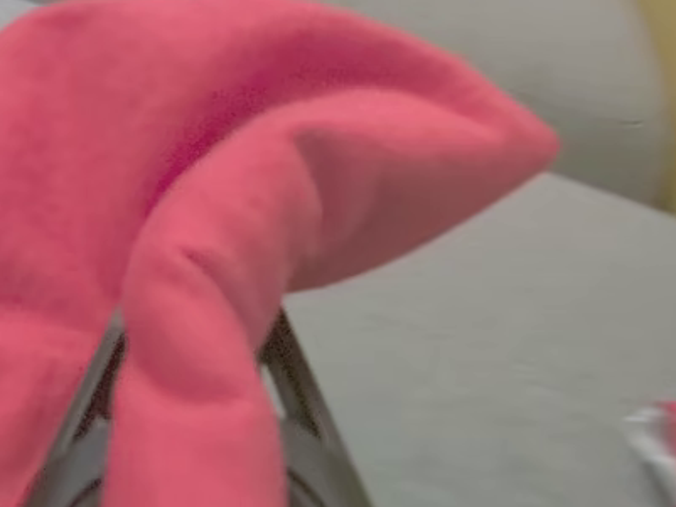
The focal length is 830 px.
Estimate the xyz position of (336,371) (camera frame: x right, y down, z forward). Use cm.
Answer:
(-0.1, 2.9, 21.0)

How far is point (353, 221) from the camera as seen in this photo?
9.6 centimetres

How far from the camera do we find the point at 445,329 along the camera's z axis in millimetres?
241

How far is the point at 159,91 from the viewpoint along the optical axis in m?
0.102

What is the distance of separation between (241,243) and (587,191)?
0.988ft

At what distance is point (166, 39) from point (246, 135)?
2.3 centimetres

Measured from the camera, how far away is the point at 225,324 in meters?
0.074

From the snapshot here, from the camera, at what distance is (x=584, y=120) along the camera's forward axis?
1.609 ft

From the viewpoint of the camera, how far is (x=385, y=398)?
0.210 metres

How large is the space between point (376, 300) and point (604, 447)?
0.069 m

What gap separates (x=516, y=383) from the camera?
0.235 m

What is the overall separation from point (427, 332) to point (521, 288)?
50 millimetres

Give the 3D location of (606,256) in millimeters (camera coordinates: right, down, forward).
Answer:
(93, 1, 316)

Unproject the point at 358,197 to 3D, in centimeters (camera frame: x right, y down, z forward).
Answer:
(0.2, -0.6, 9.4)

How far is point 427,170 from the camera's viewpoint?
0.319 feet

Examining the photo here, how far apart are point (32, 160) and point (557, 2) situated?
48.1cm

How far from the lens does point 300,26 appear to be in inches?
4.01
